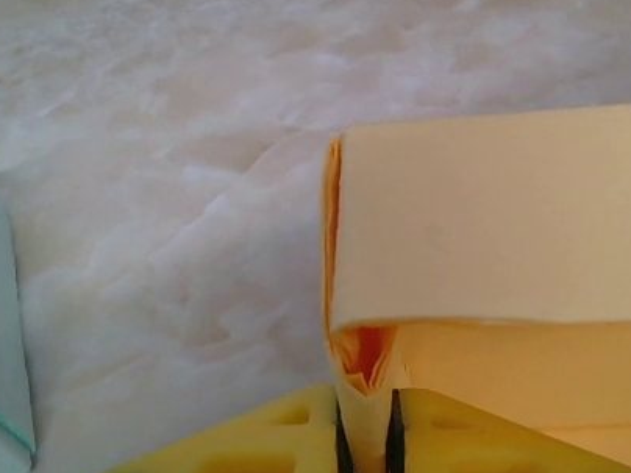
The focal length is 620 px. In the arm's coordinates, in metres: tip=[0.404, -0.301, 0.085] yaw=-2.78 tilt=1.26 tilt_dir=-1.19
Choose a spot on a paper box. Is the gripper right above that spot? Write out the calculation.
Paper box: pixel (614, 206)
Where the gripper would land: (374, 418)
Gap right in the image ≈ 0.033 m
Gap up in the image ≈ 0.010 m
Image right, in the arm's axes = (cos(yaw), sin(yaw)) = (cos(-2.78), sin(-2.78)) = (-0.935, -0.354)
Image up, in the arm's axes = (-sin(yaw), cos(yaw)) = (0.354, -0.935)
Move = gap right × image right + gap up × image up = 0.033 × (-0.935, -0.354) + 0.010 × (0.354, -0.935) = (-0.027, -0.021) m
New position = tip + move = (0.404, -0.301) + (-0.027, -0.021) = (0.377, -0.322) m
Distance to move = √((-0.027)² + (-0.021)²) = 0.034 m
Lined up (within 0.02 m)? 0.034 ≥ 0.02, so no
